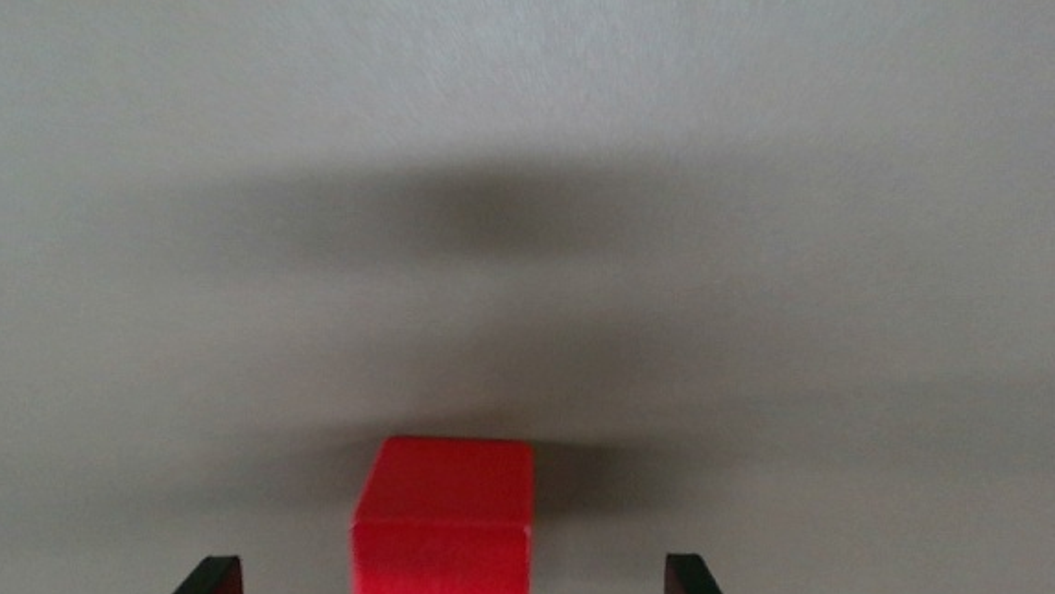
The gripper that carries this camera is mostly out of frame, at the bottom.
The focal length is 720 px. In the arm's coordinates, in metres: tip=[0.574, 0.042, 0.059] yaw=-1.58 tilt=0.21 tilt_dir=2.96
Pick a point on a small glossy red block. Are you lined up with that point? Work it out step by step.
Small glossy red block: pixel (443, 515)
Spot straight below the gripper: (476, 425)
Offset right in the image ≈ -0.007 m
Offset up in the image ≈ -0.006 m
Image right, in the arm's axes = (cos(yaw), sin(yaw)) = (cos(-1.58), sin(-1.58)) = (-0.009, -1.000)
Image up, in the arm's axes = (-sin(yaw), cos(yaw)) = (1.000, -0.009)
Move = offset right × image right + offset up × image up = -0.007 × (-0.009, -1.000) + (-0.006) × (1.000, -0.009) = (-0.006, 0.007) m
New position = tip + move = (0.574, 0.042) + (-0.006, 0.007) = (0.568, 0.049) m
Distance to move = √((-0.006)² + 0.007²) = 0.009 m
Lined up (within 0.02 m)? 0.009 < 0.02, so yes
